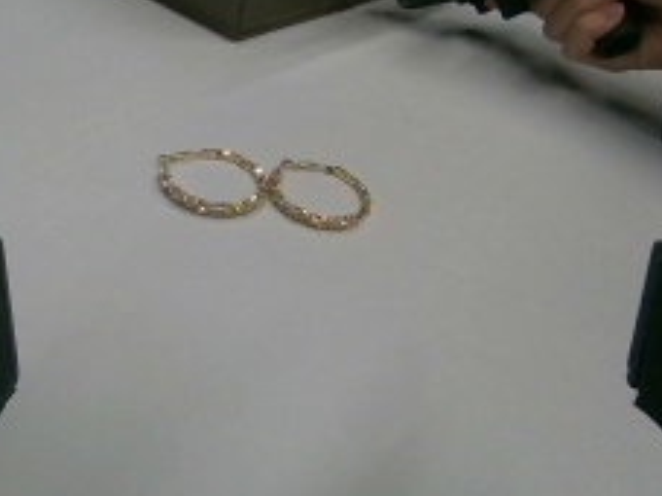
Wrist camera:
How far is the surface at (x=409, y=173) located from the surface at (x=153, y=126) (mm)? Answer: 119 mm.
I need to know: is the surface at (x=409, y=173) over 100 mm from the camera? Yes or no? Answer: Yes.
How far back from the lens is the surface at (x=153, y=126) (mm)? Answer: 274 mm.
Find the depth of the surface at (x=500, y=380). [mm] Answer: 214 mm.
camera to the surface at (x=284, y=10) distance pls
[mm] Answer: 379 mm.
